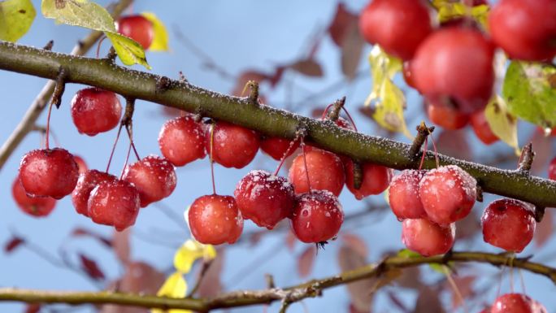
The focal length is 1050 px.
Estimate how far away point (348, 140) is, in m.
0.355
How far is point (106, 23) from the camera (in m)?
0.331
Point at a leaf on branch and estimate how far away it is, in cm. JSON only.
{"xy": [386, 92], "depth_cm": 42.3}
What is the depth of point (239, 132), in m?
0.362
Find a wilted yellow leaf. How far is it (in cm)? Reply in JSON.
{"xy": [192, 254], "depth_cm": 51.0}
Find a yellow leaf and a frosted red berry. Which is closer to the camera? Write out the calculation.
Yellow leaf: at (502, 122), depth ≈ 39.0 cm
Frosted red berry: at (264, 198), depth ≈ 35.1 cm
Depths: 35.1 < 39.0
Closer: frosted red berry
